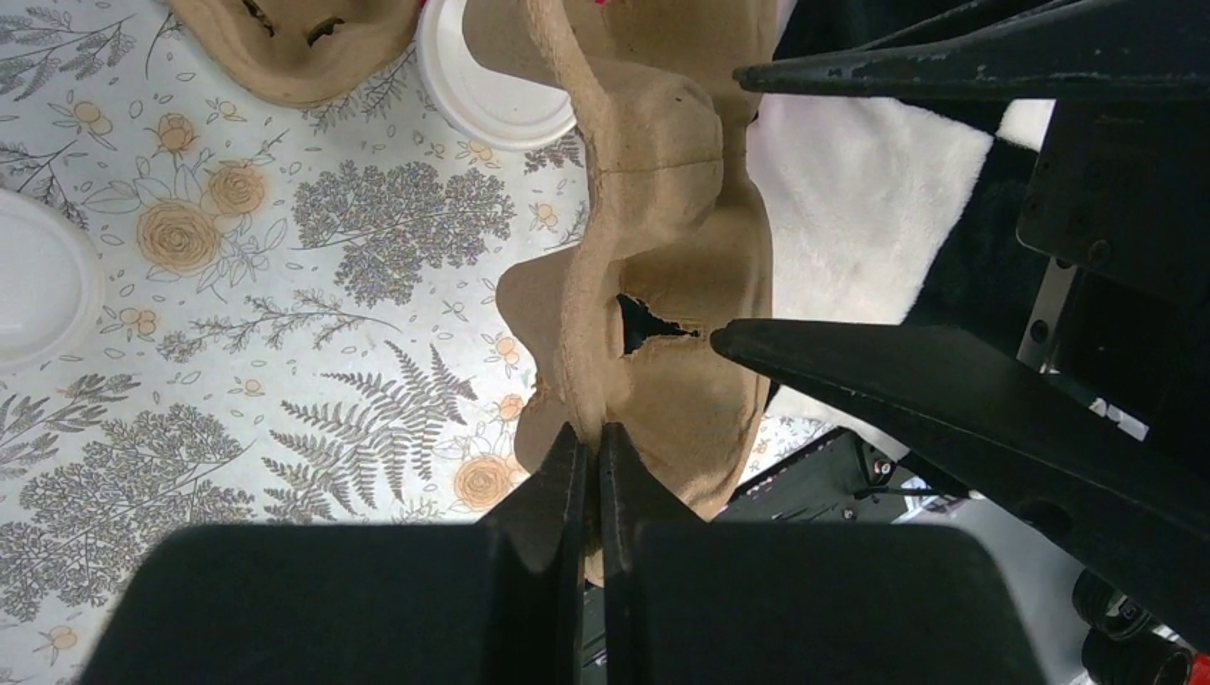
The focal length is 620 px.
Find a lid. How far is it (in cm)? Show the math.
Pixel: (52, 277)
Endpoints: (52, 210), (52, 357)
Size in the image = 357 - 210 = 147 px
True size ≈ 7.4 cm
Depth = focal length × true size / size in the image = 620 × 7.4 / 147 = 31.2 cm
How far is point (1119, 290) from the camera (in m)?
0.143
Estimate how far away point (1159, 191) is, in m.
0.119
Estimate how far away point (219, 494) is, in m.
0.373
